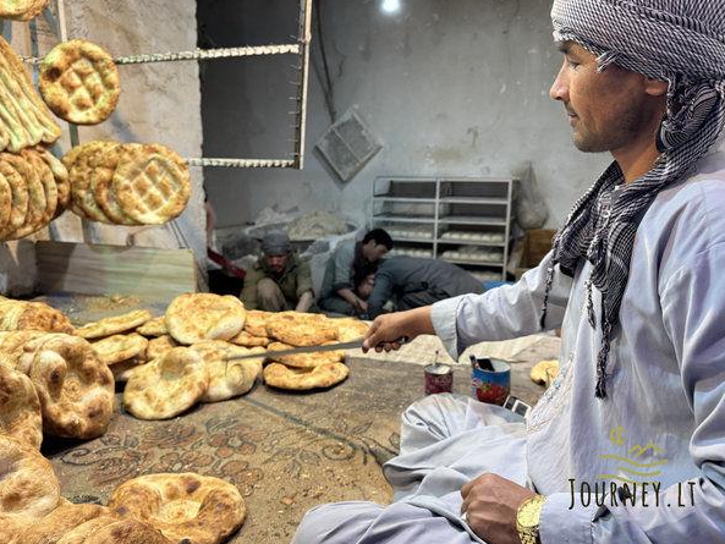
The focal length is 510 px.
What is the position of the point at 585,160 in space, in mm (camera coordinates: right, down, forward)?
(3530, -1769, 8175)

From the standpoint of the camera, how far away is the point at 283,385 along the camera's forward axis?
2.81m

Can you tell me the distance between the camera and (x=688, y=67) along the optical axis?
1.12 m

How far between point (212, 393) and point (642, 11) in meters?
2.43

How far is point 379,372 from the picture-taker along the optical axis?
10.3 feet

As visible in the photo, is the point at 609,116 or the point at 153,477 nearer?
the point at 609,116

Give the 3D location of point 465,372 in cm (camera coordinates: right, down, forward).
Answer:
(62, 61, 313)

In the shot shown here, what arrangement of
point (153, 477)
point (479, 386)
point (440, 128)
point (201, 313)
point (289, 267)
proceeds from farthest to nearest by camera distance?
point (440, 128) > point (289, 267) > point (201, 313) > point (479, 386) > point (153, 477)

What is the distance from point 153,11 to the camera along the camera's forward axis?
5.11 m

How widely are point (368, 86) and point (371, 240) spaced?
4024 millimetres

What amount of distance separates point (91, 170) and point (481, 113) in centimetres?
676

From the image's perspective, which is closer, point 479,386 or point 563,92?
point 563,92

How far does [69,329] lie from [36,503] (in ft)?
5.42

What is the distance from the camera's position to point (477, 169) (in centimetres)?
876

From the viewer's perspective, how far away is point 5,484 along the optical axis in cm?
139

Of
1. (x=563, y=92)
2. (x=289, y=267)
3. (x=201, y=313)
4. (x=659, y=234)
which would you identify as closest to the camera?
(x=659, y=234)

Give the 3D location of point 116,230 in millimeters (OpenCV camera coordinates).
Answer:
(-2398, -407, 4955)

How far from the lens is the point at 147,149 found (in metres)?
3.56

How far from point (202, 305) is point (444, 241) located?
555cm

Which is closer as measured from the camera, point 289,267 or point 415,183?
point 289,267

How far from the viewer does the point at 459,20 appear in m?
8.47

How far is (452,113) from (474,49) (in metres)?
1.06

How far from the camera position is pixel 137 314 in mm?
3213
